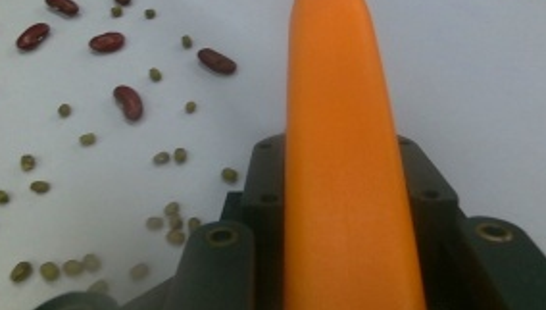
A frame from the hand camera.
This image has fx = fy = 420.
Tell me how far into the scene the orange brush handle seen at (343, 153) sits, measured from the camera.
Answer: About 80 mm.
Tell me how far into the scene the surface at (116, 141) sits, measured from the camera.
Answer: About 153 mm.
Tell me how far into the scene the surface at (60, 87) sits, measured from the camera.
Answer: About 165 mm.
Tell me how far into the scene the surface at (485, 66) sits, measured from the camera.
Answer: About 200 mm.
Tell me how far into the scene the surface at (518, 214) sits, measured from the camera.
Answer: About 153 mm.
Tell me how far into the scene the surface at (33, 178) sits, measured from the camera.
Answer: About 141 mm.
